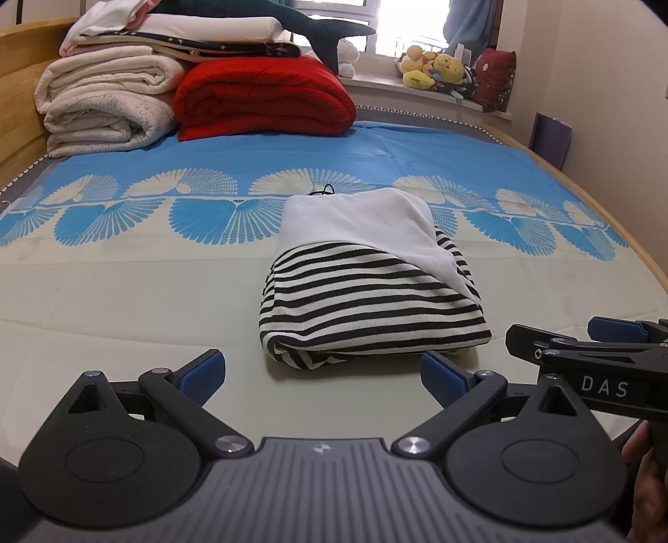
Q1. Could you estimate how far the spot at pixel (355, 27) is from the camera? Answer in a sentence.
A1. The spot at pixel (355, 27) sits about 32.0in away.

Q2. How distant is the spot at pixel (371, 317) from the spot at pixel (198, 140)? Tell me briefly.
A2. Estimated: 33.4in.

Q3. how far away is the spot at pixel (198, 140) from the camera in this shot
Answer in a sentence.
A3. It's roughly 33.4in from the lens.

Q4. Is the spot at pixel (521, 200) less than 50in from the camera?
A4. yes

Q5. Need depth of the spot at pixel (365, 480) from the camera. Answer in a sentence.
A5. The depth is 1.9in.

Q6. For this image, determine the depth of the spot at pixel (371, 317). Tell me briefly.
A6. 11.7in or so.

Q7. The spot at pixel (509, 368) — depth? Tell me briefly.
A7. Roughly 13.0in from the viewpoint.

